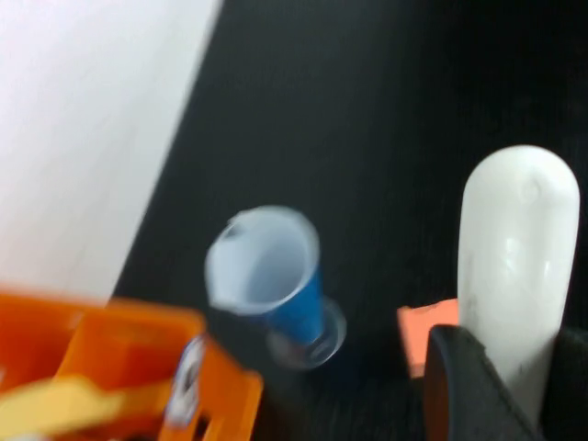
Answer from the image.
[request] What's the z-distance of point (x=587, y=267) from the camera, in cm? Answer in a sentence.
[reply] Measured from the camera, point (x=587, y=267) is 36.5 cm away.
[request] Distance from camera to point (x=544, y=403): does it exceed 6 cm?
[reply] Yes
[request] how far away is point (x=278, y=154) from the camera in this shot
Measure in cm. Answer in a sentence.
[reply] The distance between the lens and point (x=278, y=154) is 46.7 cm.
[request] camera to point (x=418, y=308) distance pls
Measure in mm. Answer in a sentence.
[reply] From the viewpoint of this photo, point (x=418, y=308) is 348 mm away.
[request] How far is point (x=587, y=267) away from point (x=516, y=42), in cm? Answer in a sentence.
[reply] The 3D distance between point (x=587, y=267) and point (x=516, y=42) comes to 20.8 cm.
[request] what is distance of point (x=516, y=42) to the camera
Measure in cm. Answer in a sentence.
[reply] The camera is separated from point (x=516, y=42) by 46.7 cm.
